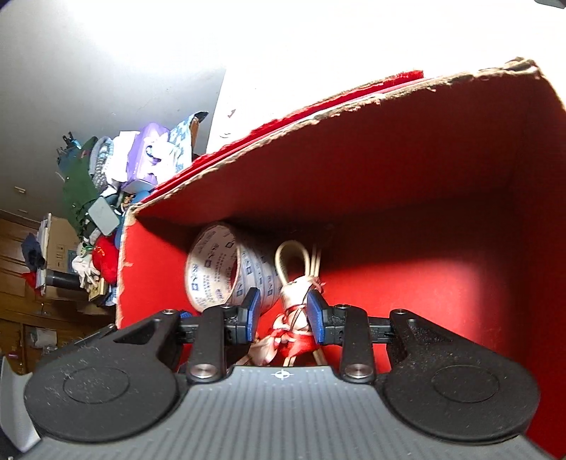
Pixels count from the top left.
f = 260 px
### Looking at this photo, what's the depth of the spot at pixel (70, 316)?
1704 mm

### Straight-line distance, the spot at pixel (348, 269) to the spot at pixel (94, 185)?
610 mm

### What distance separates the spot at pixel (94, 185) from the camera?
512 mm

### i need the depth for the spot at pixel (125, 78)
481 mm

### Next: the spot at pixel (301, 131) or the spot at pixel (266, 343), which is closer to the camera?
the spot at pixel (301, 131)

